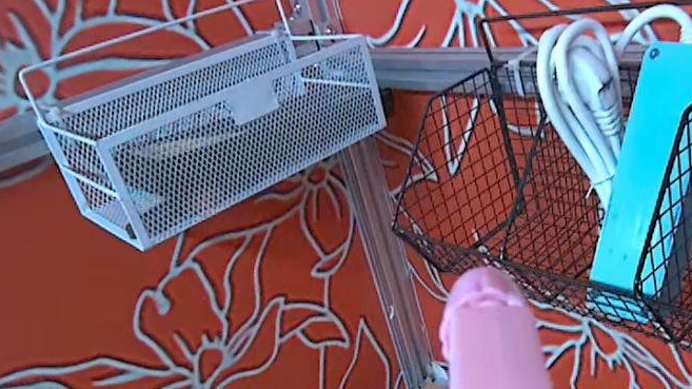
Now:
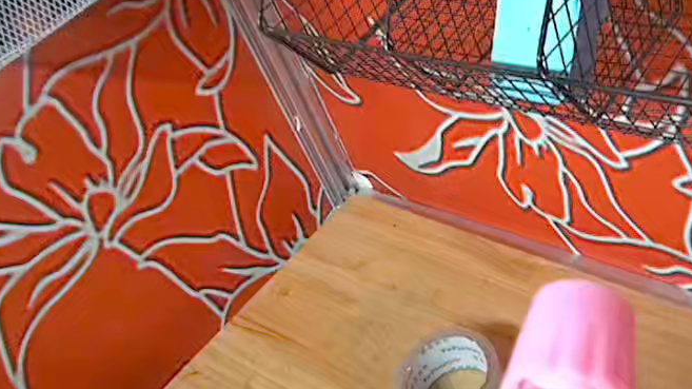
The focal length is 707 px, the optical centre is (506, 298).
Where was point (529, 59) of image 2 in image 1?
[625, 282]
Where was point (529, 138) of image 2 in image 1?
[604, 352]
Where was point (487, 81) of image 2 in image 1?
[583, 295]
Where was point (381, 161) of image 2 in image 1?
hidden
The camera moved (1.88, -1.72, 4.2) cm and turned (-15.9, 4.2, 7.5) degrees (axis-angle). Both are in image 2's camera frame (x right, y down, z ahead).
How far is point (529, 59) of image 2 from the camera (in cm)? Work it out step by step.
Same point in image 1: (625, 282)
Lens distortion: small, but non-square pixels can throw off triangulation
Depth: about 37.6 cm
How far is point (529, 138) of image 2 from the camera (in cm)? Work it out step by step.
Same point in image 1: (604, 352)
Lens distortion: small, but non-square pixels can throw off triangulation
Depth: about 66.5 cm
